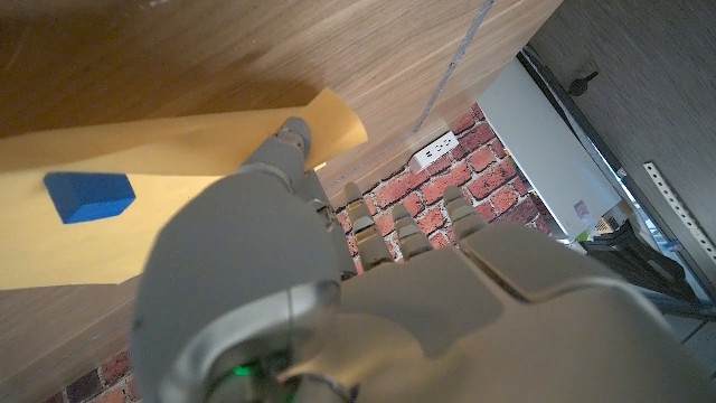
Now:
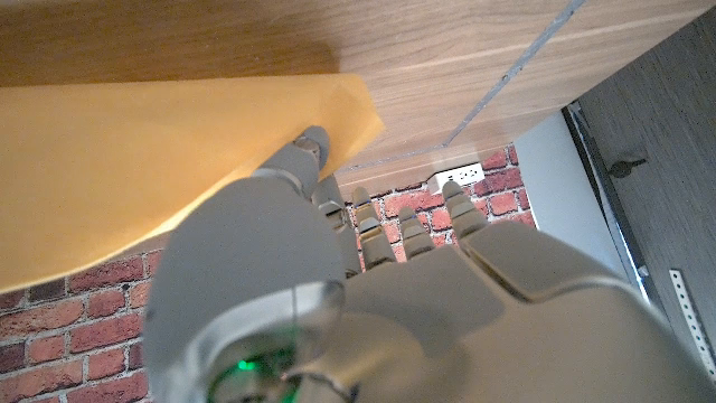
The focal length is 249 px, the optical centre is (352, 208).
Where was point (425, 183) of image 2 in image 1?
[407, 165]
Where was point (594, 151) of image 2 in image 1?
[550, 77]
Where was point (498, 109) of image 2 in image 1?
[453, 87]
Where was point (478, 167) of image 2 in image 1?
[450, 135]
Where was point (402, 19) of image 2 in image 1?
[355, 63]
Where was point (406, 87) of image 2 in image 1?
[371, 104]
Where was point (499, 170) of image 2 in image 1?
[470, 130]
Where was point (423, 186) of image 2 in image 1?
[406, 168]
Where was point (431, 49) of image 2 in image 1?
[384, 72]
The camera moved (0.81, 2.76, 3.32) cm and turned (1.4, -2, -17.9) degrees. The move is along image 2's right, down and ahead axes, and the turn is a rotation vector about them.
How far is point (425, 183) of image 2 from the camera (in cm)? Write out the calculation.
Same point in image 1: (407, 165)
Lens distortion: small
Corrected for the turn = (407, 165) rotated by (-1.4, 2, 17.9) degrees = (426, 191)
Disparity in y = 191 − 183 = 8 px, too small to triangulate
Estimated depth ≈ 77.6 cm
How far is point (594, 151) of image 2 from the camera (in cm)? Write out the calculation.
Same point in image 1: (550, 77)
Lens distortion: small, but non-square pixels can throw off triangulation
Estimated depth ≈ 147.2 cm
